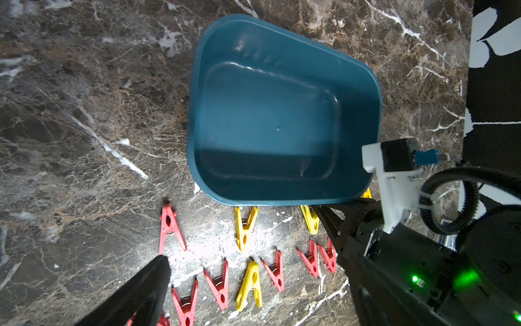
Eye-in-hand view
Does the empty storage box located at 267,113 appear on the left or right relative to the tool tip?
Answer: right
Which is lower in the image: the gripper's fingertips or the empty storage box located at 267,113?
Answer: the gripper's fingertips
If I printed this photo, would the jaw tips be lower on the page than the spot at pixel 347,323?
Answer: no
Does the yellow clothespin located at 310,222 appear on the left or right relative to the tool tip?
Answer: right
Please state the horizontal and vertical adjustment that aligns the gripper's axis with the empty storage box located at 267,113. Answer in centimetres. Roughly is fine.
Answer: 2 centimetres to the right; 3 centimetres up
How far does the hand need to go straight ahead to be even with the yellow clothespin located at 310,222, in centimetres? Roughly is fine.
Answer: about 15 centimetres
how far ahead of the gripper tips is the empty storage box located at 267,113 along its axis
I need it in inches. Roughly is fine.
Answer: about 7 inches
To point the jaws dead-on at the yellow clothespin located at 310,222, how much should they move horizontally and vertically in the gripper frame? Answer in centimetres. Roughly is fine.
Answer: 8 centimetres to the right; 12 centimetres down
